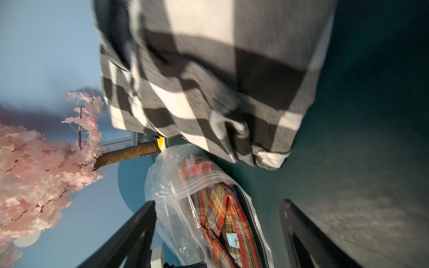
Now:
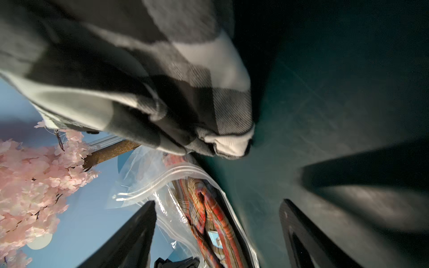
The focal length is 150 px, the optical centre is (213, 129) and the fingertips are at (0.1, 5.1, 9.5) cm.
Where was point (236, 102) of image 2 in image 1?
[288, 135]
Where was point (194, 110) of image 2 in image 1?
[256, 135]
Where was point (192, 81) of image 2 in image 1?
[269, 120]
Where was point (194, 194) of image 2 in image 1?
[217, 200]
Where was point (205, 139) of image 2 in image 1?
[258, 153]
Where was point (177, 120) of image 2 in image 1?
[250, 139]
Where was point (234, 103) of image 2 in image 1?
[287, 135]
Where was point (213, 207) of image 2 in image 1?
[239, 209]
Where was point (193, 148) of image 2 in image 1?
[246, 159]
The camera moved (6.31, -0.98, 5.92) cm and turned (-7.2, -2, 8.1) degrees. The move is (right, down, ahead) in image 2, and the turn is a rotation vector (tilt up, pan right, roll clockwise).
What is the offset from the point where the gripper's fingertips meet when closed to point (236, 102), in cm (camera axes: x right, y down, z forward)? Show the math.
Match in image 1: (288, 135)
Lens distortion: small
Corrected for the turn = (288, 135) rotated by (7.2, 2, -8.1) degrees = (294, 105)
Disparity in x = 294 - 236 = 58 px
Pixels from centre = 294 - 213 = 81 px
Depth = (focal length * move right - pixels from centre * move ahead) / disparity = (150 * 6.31 - 81 * 5.92) / 58 = (946.5 - 479.52) / 58 = 466.98 / 58 = 8.1 cm
Right of the camera ≈ 1.2 cm
Down from the camera ≈ -1.3 cm
From the fingertips = (right, down, depth) - fingertips = (1.2, -1.3, 8.1) - (0.1, 5.1, 9.5) = (1.1, -6.4, -1.4) cm
Between the fingers? no
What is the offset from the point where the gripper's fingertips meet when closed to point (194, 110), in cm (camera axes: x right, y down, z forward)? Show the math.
Match in image 1: (256, 135)
Lens distortion: small
Corrected for the turn = (256, 135) rotated by (7.2, 2, -8.1) degrees = (261, 110)
Disparity in x = 261 - 194 = 67 px
Pixels from centre = 261 - 213 = 48 px
Depth = (focal length * move right - pixels from centre * move ahead) / disparity = (150 * 6.31 - 48 * 5.92) / 67 = (946.5 - 284.16) / 67 = 662.34 / 67 = 9.9 cm
Right of the camera ≈ -1.3 cm
Down from the camera ≈ -1.1 cm
From the fingertips = (right, down, depth) - fingertips = (-1.3, -1.1, 9.9) - (0.1, 5.1, 9.5) = (-1.4, -6.2, 0.4) cm
Between the fingers? no
